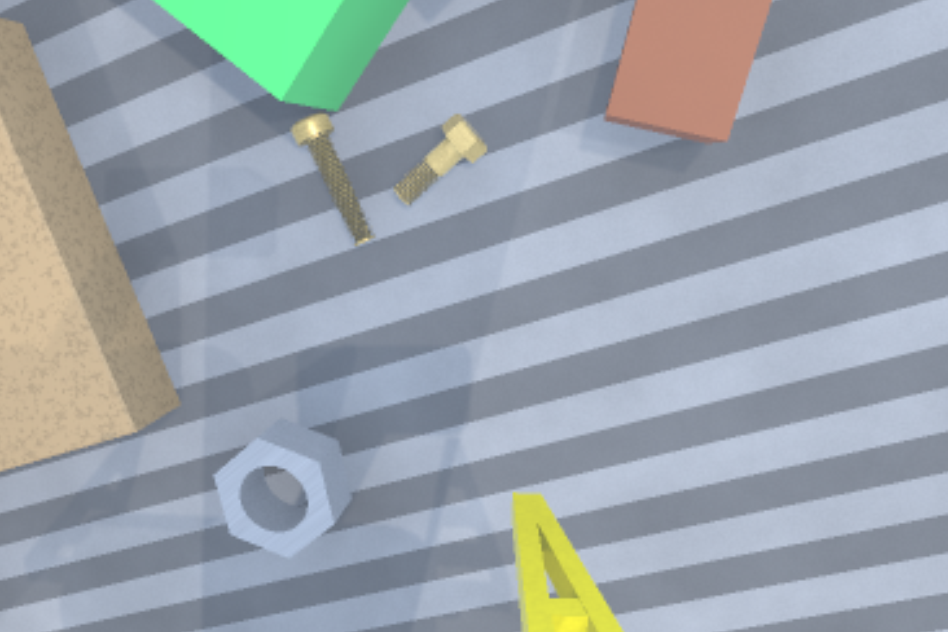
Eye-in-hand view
In gripper coordinates, how is the bolt at (332, 172) offset from the fingertips in centimetres? A rough figure will do. Reply in plain English.
Answer:
Should be 0 centimetres to the right, 2 centimetres up and 15 centimetres forward.
Determine the axial distance between the fingertips and the bolt at (441, 159). (in centimetres) A rough figure will do. Reply in plain English.
Answer:
14 centimetres or so.
Relative to the gripper, how far over to the left or right is the bolt at (441, 159) in centimetres? A rough figure will do. Reply in plain English.
Answer:
Just about 3 centimetres to the right.
State the gripper-frame displacement from the fingertips to the block at (700, 14). (in centimetres) A rough figure will do. Reply in plain English.
Answer:
It's 10 centimetres to the right, 7 centimetres up and 11 centimetres forward.
please estimate depth for the nut at (268, 508)
(in centimetres) A rough figure will do. Reply in plain English.
Answer:
It's roughly 27 centimetres from the lens.
How big a vertical shift, in the gripper frame, aims the gripper at the nut at (268, 508) in centimetres? A rough figure will do. Reply in plain English.
Answer:
You need 9 centimetres down.
